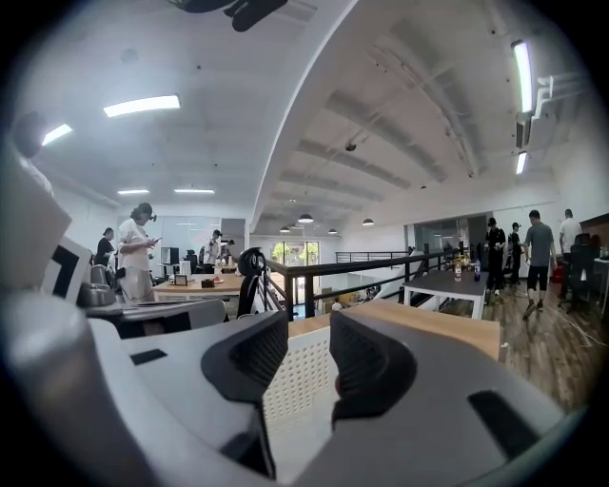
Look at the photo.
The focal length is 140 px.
depth order the spot at pixel x=318, y=157 vs the spot at pixel x=265, y=186 - farther ... The spot at pixel x=318, y=157.
estimated depth of the spot at pixel x=269, y=120 ... 2.28 m.
straight-line distance the spot at pixel x=332, y=162 to the spot at pixel x=318, y=157 ... 0.47 m.
far object the spot at pixel x=406, y=127 vs the spot at pixel x=236, y=293 ... The spot at pixel x=406, y=127.
depth of the spot at pixel x=332, y=162 ... 3.78 m.
the spot at pixel x=236, y=293 / the spot at pixel x=314, y=213 distance ... 5.71 m.
the spot at pixel x=314, y=213 camera range ... 6.66 m.
